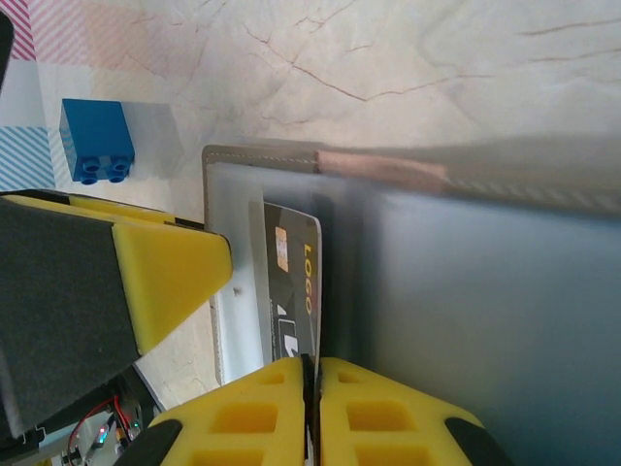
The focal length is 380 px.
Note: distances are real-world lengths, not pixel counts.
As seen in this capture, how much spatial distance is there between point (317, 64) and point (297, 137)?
21 mm

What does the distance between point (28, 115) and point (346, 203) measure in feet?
1.996

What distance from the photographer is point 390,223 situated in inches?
3.46

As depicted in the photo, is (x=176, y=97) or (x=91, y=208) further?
(x=176, y=97)

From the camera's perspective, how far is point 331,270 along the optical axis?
0.106 metres

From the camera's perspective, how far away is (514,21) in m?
0.065

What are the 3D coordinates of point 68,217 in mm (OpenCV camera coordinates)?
(-57, -4, 91)

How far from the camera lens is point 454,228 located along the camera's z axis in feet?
0.253

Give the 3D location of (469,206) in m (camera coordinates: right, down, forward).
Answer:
(0.032, -0.006, 0.076)

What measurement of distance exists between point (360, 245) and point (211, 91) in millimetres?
94

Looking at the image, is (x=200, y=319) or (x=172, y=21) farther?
(x=200, y=319)

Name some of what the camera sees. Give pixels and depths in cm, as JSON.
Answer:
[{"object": "dark credit card", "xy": [292, 282], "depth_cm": 11.0}]

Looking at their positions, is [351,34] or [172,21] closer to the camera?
[351,34]

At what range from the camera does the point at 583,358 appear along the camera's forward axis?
0.061 metres

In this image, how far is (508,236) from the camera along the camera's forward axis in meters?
0.069

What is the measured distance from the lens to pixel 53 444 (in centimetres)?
32.8

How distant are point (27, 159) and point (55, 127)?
14.7cm

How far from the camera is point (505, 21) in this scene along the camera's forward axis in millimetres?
66
